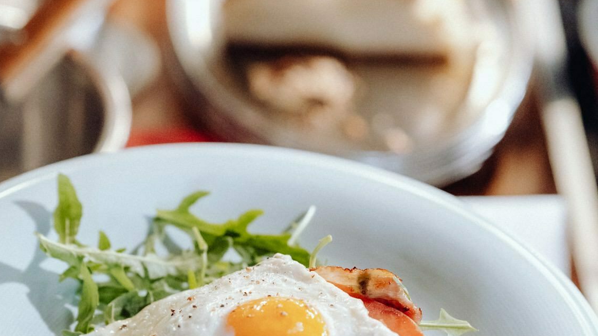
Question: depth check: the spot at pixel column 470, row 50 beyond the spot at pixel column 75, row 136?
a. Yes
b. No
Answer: a

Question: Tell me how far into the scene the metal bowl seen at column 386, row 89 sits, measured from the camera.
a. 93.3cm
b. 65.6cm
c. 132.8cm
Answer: a

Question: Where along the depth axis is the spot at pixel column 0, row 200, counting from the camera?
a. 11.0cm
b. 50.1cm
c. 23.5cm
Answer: b

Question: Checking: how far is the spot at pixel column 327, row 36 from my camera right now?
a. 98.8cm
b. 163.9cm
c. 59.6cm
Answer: a

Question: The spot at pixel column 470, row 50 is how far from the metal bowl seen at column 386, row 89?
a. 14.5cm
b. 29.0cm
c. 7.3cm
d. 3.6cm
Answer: c

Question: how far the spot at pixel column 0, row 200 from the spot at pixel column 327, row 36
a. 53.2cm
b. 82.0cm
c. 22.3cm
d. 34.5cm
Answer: a

